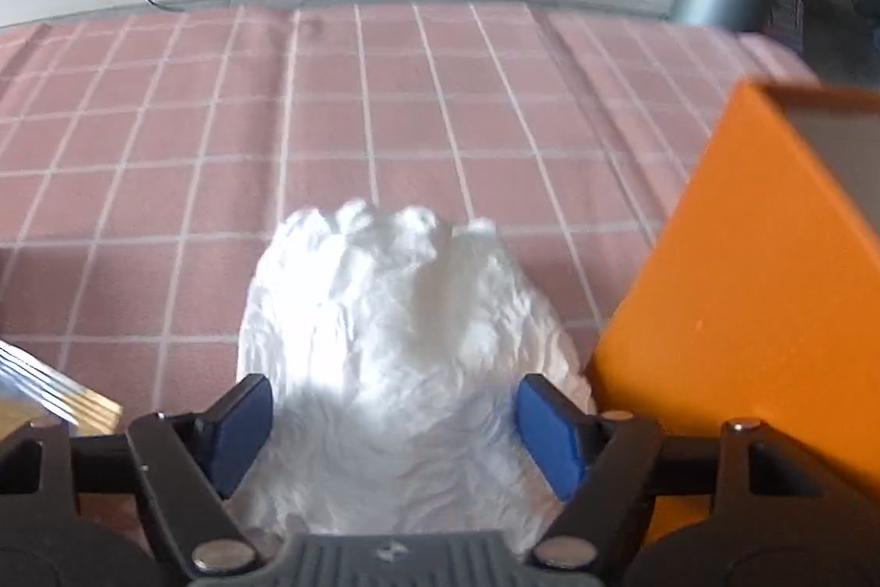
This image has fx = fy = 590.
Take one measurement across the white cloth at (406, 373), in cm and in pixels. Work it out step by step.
Actual size ≈ 9.1 cm
Opposite edges: (238, 363), (588, 385)
Size in the image = √((588 − 238)² + (385 − 363)²) = 351 px
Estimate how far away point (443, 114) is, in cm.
27.5
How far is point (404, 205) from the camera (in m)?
0.233
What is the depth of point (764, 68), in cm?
35.2
